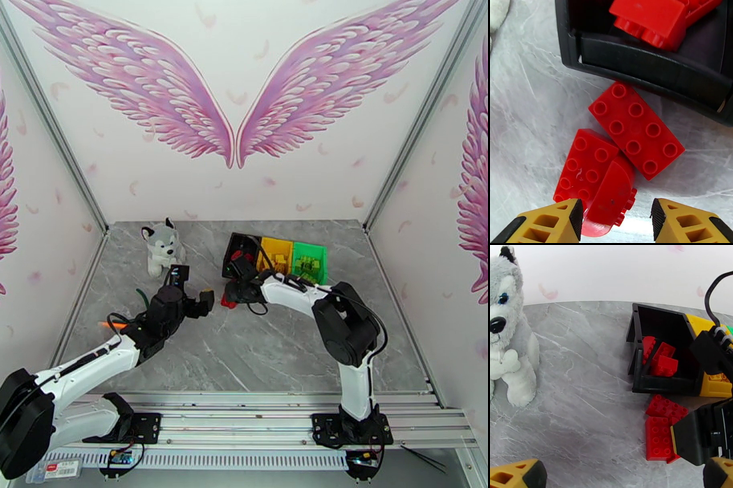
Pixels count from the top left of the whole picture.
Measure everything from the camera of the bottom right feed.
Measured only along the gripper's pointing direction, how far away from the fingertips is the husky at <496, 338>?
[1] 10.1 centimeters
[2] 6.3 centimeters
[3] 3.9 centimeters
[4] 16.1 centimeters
1
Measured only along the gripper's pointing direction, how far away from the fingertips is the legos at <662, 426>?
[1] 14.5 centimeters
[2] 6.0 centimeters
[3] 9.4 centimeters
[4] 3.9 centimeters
1
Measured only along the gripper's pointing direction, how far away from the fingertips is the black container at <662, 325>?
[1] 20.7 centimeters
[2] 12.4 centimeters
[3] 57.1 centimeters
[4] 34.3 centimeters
4
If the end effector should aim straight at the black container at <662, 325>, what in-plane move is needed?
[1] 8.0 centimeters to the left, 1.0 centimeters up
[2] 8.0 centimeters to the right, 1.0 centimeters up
2
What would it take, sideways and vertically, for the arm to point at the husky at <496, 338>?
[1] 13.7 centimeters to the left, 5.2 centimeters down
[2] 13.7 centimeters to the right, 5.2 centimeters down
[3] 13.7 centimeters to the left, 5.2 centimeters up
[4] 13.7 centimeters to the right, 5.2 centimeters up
3
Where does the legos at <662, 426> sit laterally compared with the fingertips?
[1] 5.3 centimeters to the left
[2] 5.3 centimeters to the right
2
